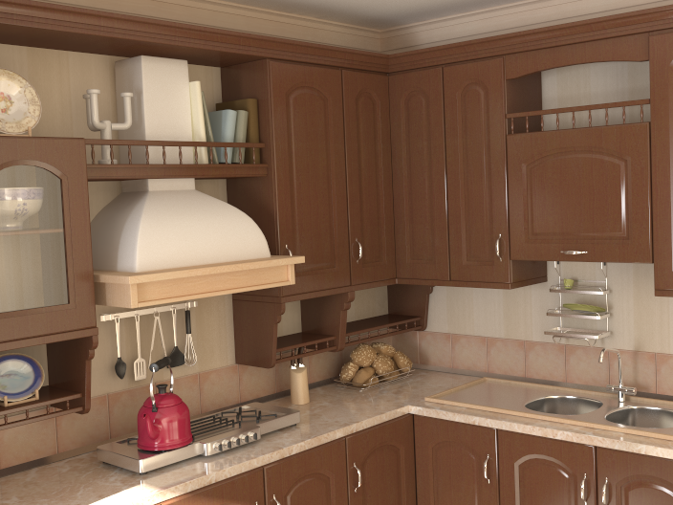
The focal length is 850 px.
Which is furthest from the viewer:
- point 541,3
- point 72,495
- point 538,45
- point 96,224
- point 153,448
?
point 541,3

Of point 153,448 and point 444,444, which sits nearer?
point 153,448

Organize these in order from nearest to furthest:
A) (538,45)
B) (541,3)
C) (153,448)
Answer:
(153,448)
(538,45)
(541,3)

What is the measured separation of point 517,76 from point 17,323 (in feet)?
6.71

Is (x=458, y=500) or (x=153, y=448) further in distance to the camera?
(x=458, y=500)

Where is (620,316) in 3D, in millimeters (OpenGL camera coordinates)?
(1170, -262, -3425)

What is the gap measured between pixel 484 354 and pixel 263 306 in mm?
1120

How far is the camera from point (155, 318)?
3235 millimetres

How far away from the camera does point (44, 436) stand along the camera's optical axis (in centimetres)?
296

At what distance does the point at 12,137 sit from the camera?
2.55 m

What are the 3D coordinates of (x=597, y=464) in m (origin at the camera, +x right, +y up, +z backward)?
(0.91, -0.73, -2.90)

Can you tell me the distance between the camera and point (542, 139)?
3269 mm

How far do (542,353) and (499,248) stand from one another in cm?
57

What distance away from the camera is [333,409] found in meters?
3.46

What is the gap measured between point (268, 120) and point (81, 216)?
2.92 ft

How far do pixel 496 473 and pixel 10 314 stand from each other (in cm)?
181

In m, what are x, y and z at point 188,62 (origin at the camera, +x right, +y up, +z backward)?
(-0.57, 0.74, -3.33)

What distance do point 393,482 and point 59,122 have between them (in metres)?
1.85

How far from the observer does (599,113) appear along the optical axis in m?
3.42

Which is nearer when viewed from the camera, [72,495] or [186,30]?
[72,495]

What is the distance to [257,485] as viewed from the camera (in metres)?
2.86

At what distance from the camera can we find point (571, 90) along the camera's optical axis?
3496 millimetres

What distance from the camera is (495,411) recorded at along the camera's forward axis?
3.27 meters
